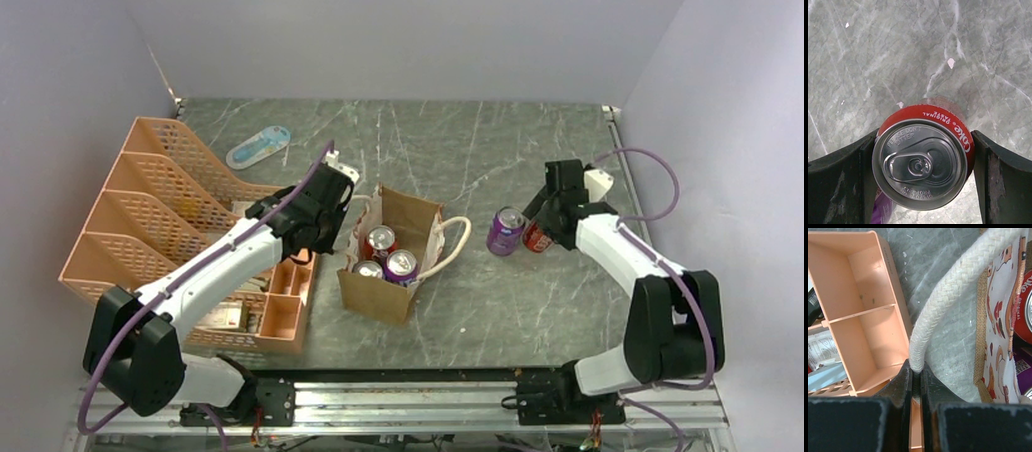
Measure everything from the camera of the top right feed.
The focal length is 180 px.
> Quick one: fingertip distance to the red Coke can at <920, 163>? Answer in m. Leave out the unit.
0.043
